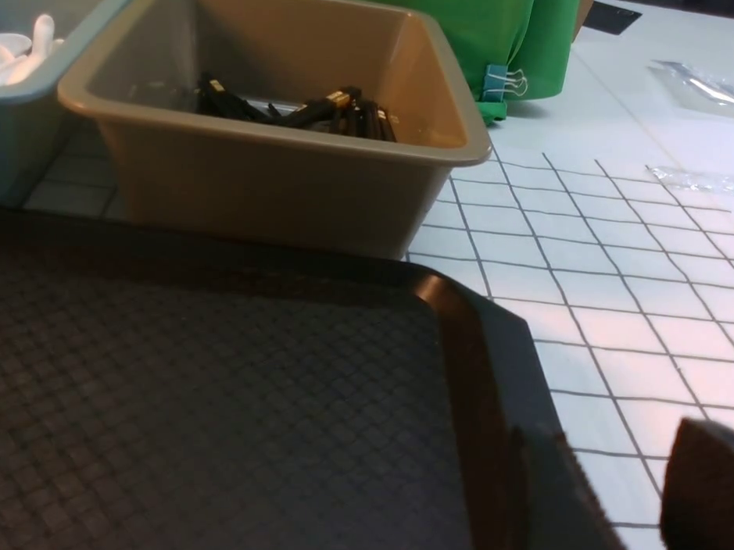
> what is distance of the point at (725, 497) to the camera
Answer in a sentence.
The depth is 3.6 inches.
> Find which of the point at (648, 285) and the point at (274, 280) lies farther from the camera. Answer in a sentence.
The point at (648, 285) is the farther one.
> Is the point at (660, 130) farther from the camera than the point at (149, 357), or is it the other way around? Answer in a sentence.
The more distant is the point at (660, 130).
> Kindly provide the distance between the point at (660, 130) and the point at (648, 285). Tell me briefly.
roughly 12.5 inches
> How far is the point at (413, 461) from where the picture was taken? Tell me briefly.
Roughly 11.7 inches.
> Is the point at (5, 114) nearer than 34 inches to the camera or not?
Yes
